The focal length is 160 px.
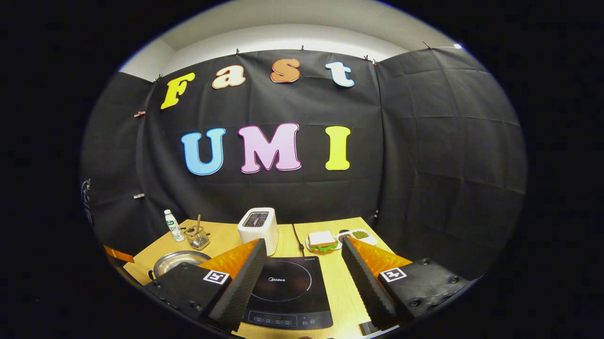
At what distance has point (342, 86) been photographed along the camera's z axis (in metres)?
0.849

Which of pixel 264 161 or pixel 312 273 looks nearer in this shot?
pixel 312 273

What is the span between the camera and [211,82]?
2.428ft

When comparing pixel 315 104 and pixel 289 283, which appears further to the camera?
pixel 315 104

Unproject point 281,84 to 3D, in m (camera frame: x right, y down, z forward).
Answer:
(-0.138, -0.646, 0.808)

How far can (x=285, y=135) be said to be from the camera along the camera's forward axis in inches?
34.56

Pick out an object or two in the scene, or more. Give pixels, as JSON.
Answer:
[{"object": "induction cooktop", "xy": [285, 290]}]

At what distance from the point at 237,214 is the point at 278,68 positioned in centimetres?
116.0

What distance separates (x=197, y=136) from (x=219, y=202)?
1.701 feet

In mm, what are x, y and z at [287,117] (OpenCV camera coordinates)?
(-93, -385, 856)

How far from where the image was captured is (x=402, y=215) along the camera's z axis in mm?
802

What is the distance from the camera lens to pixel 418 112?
61.4 centimetres

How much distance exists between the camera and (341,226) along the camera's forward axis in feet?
2.393

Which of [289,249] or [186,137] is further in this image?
[186,137]

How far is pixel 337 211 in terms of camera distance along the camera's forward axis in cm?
99.9

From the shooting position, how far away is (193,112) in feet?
2.483

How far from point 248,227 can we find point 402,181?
2.944 ft

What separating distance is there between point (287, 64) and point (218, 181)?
101.4 cm
